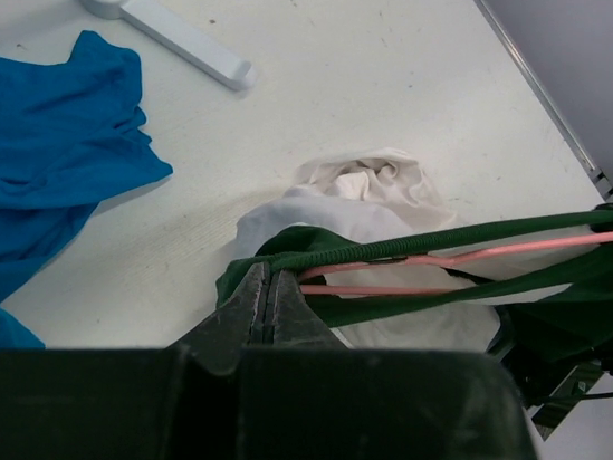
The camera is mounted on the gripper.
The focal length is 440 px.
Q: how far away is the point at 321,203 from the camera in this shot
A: 16.7 in
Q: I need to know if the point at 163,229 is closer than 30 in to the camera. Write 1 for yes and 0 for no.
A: 1
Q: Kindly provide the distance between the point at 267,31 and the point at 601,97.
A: 20.0 in
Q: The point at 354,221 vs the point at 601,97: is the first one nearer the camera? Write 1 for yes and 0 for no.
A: 1
